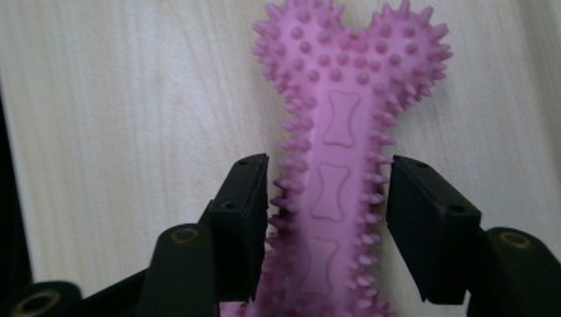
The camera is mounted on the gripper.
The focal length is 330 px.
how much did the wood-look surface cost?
Can't tell from the photo.

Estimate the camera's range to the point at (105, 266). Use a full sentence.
From where the picture was taken, the point at (105, 266) is about 12.6 centimetres away.

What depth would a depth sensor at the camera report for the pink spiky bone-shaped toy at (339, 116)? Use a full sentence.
As far as I can tell, the pink spiky bone-shaped toy at (339, 116) is 7.8 centimetres from the camera.

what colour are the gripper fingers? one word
Black

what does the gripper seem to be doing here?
It looks to be grasping or releasing a spiky bone-shaped toy.

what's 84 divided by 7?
It's 12.

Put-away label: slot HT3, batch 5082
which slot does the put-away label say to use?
The label says slot HT3.

